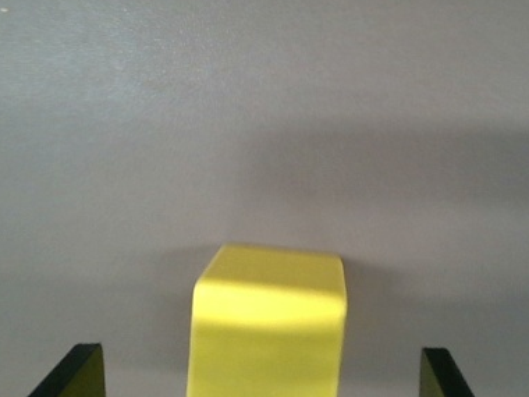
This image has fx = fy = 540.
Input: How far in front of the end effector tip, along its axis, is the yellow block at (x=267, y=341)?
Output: 0.5 centimeters
